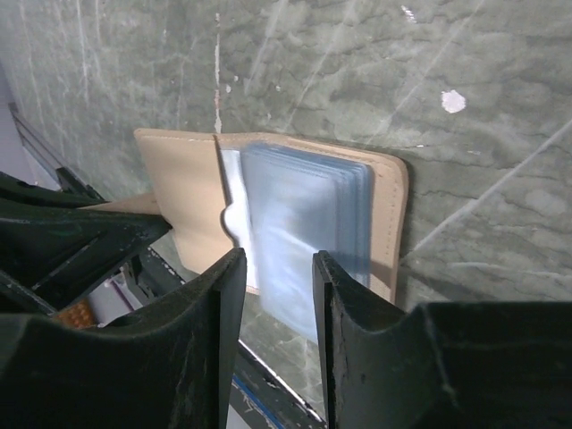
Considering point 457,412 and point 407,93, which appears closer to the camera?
point 457,412

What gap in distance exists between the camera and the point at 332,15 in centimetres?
12.4

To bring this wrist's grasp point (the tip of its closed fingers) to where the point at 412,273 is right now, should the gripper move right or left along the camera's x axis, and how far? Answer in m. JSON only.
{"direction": "right", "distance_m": 0.052}

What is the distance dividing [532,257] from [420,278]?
0.042 metres

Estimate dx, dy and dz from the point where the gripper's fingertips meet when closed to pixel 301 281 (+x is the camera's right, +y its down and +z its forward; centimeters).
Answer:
(0.8, 1.8, 2.6)

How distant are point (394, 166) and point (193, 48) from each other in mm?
128

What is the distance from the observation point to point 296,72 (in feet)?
0.474

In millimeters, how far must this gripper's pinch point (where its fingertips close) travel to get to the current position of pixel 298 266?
26

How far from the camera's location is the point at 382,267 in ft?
0.479

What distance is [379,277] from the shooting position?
14.9cm

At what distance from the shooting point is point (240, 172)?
17.8 centimetres

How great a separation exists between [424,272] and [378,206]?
32 millimetres

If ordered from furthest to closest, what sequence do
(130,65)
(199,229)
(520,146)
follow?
(130,65), (199,229), (520,146)

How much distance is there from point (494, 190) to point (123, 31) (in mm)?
239

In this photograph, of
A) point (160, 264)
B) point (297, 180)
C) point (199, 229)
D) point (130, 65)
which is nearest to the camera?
point (297, 180)

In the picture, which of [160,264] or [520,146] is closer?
[520,146]

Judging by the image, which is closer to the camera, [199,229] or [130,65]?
[199,229]

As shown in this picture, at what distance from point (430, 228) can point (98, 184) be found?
1.248 feet

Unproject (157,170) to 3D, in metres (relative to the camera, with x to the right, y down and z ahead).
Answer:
(-0.080, -0.025, 0.207)

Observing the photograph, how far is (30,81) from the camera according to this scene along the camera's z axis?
0.431m

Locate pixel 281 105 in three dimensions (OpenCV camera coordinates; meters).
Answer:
(-0.005, -0.048, 0.157)

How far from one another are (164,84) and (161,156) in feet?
0.170

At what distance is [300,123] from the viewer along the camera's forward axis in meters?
0.154

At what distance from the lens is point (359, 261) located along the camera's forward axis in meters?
0.151

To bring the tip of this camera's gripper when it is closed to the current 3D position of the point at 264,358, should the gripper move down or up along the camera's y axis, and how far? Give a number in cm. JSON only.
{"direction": "down", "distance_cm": 9.6}

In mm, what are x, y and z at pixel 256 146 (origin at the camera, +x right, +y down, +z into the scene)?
(-17, -32, 170)

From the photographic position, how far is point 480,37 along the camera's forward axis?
96 mm
